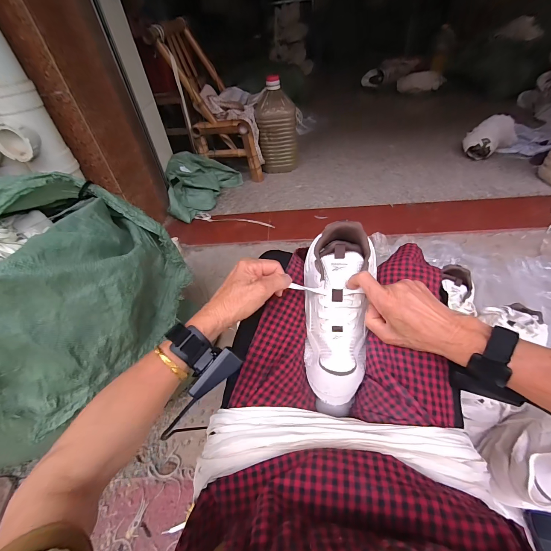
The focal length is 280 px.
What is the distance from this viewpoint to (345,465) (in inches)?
10.92

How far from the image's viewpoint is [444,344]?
32.1 cm

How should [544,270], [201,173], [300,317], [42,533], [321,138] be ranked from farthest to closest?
1. [321,138]
2. [201,173]
3. [544,270]
4. [300,317]
5. [42,533]

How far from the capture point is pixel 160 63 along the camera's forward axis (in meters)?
1.151

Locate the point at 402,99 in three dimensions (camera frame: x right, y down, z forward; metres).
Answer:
(0.954, -1.318, 2.087)

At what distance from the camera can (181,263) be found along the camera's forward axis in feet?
2.306

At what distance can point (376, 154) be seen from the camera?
4.868ft

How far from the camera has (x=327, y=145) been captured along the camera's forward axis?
5.526 ft

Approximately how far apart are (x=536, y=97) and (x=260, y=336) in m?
2.255

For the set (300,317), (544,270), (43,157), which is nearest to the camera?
(300,317)

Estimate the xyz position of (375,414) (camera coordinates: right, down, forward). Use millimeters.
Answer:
(133, 185, 371)

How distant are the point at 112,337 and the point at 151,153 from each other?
0.869m

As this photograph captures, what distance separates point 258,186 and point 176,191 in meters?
0.388

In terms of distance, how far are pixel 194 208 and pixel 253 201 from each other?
0.266 meters

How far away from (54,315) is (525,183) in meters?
1.620

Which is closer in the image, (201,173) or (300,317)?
(300,317)

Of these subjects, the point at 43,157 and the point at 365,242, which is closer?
the point at 365,242

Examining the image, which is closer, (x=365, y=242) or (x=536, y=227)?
(x=365, y=242)

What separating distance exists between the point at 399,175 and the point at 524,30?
140.0 cm

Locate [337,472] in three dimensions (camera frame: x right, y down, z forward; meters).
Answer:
(0.060, 0.191, 0.271)

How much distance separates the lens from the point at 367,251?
0.431 meters

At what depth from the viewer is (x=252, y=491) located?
0.288 m

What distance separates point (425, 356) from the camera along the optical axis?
0.364 m
